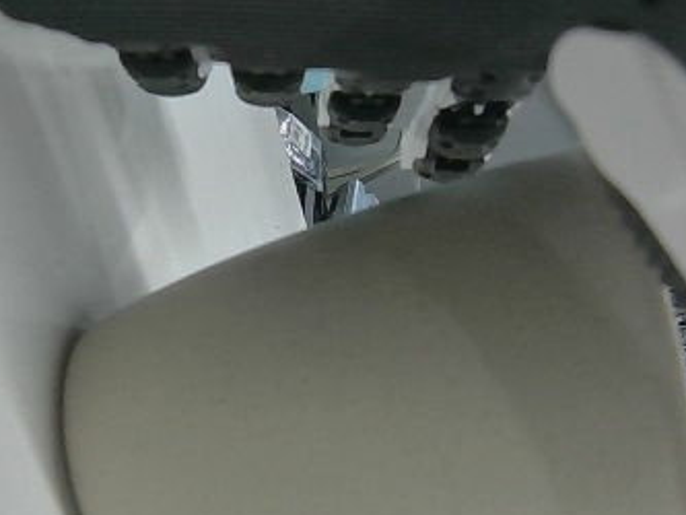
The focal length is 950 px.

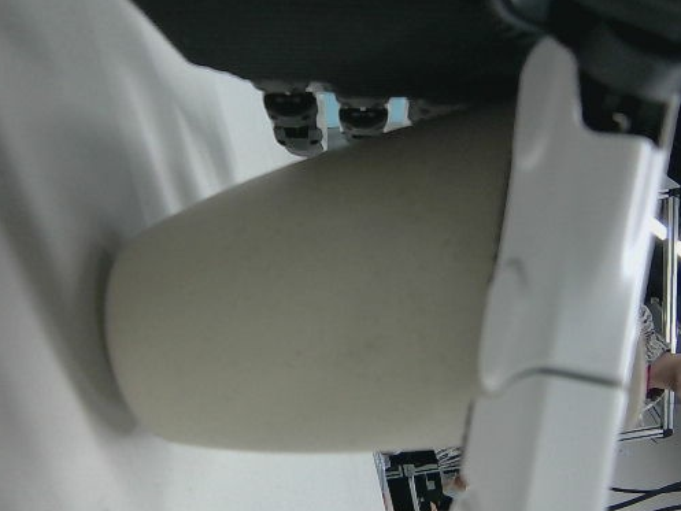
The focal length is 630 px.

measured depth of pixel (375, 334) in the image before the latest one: 0.15 meters
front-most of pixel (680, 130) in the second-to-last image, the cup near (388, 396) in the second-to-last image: pixel (680, 130) in the second-to-last image
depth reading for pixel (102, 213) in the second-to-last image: 0.22 meters
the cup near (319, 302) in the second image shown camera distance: 0.12 meters
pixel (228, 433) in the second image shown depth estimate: 0.14 meters
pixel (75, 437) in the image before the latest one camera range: 0.17 meters
